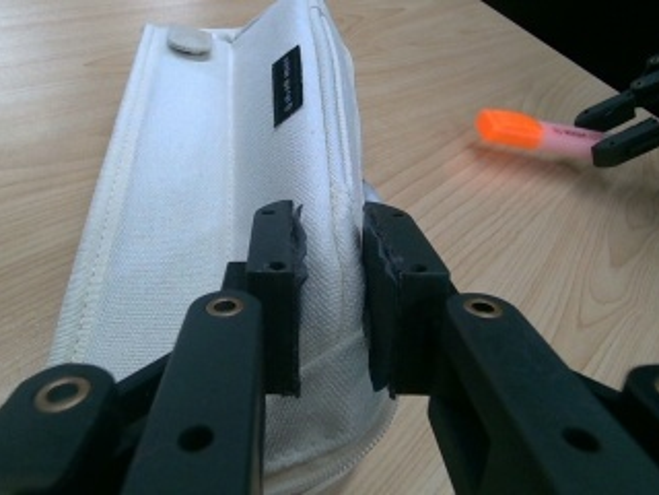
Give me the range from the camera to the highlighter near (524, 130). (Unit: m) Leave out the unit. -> 0.311
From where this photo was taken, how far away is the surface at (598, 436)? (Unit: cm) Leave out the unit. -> 5.2
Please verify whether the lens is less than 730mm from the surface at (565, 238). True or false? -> True
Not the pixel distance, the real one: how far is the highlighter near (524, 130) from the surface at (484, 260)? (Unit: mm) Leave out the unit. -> 111
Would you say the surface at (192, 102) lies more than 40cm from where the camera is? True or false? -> False
